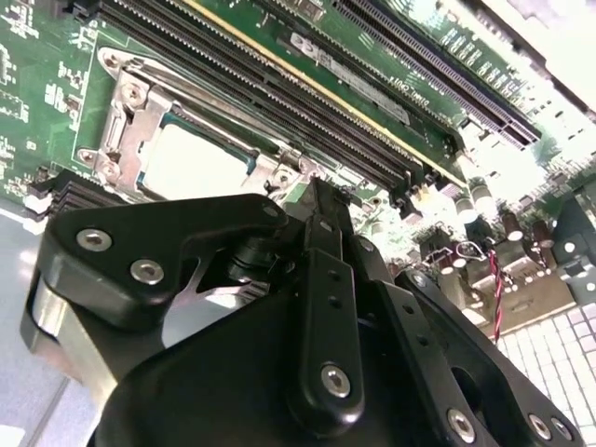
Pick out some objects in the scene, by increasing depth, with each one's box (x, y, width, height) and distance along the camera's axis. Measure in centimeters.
green RAM module: [186, 0, 279, 186], 12.5 cm
green computer motherboard: [0, 0, 596, 258], 15.3 cm
red and black wire: [488, 249, 17, 96], 16.4 cm

